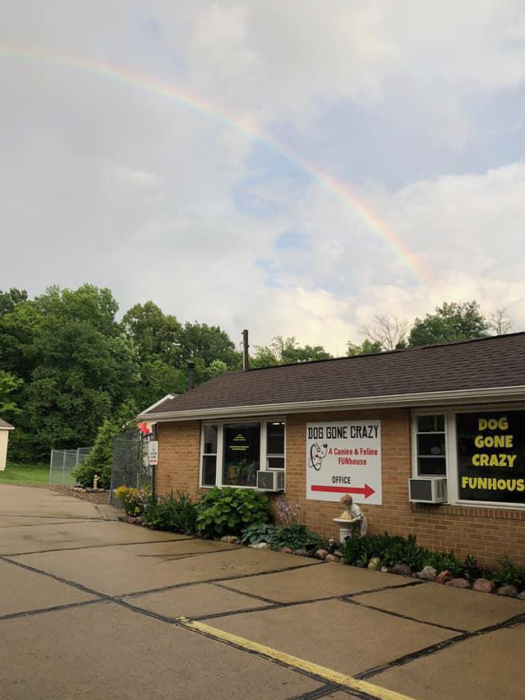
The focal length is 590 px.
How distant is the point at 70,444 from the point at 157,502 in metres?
31.6

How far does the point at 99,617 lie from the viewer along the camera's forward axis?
18.9ft

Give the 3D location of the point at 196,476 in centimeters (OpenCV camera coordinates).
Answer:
(-146, 282, 1312)

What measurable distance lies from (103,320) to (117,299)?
928 centimetres

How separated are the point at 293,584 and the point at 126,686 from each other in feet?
12.2

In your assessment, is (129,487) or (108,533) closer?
(108,533)

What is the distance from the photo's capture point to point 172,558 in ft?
29.8

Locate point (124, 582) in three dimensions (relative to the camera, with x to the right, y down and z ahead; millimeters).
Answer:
(-1712, 2882, 7332)

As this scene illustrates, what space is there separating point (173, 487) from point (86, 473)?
928 cm

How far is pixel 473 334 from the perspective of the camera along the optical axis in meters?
59.8

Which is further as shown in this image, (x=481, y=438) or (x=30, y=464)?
(x=30, y=464)

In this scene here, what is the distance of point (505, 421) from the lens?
8328 millimetres

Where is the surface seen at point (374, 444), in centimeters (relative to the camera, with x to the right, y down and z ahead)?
(186, 158, 979)

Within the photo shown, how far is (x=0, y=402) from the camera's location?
44.0 metres

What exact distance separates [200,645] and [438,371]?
6235 millimetres

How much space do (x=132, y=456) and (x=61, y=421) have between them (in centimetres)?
2808

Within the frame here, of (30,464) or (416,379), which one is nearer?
(416,379)

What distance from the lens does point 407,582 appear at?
25.5 feet

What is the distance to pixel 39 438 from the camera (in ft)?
137

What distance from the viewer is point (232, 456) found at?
12.5 m

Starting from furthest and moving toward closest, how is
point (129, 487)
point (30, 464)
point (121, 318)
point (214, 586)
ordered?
1. point (121, 318)
2. point (30, 464)
3. point (129, 487)
4. point (214, 586)

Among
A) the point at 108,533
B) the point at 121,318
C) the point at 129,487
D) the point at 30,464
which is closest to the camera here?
the point at 108,533

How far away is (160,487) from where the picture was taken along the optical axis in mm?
13998
